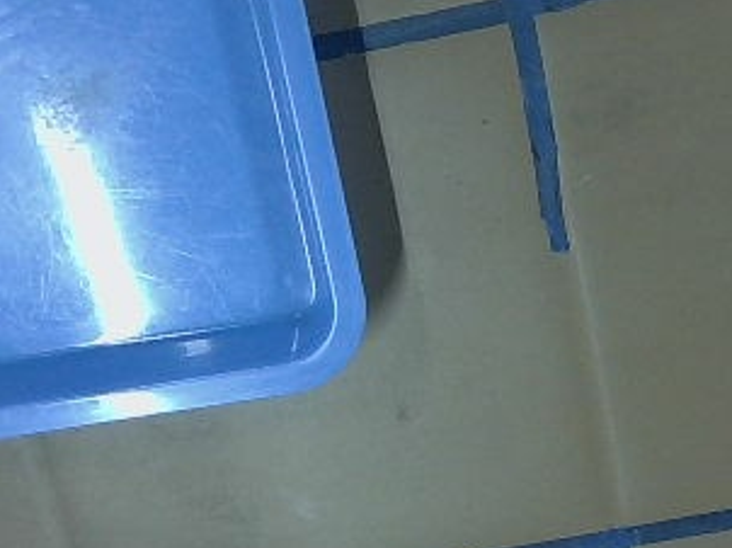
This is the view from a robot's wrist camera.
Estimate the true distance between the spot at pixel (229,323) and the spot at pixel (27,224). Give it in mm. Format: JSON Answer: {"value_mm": 92}
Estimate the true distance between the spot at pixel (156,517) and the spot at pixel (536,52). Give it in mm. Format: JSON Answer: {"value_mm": 268}
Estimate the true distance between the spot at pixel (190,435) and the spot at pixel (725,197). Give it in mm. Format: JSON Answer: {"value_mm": 253}
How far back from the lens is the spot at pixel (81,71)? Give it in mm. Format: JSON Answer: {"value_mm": 466}
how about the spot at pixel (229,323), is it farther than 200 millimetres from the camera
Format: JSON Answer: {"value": true}
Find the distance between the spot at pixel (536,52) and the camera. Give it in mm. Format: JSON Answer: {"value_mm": 440}
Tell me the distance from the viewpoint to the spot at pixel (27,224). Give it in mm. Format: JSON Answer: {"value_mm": 489}
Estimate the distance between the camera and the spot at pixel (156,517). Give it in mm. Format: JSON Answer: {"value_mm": 526}
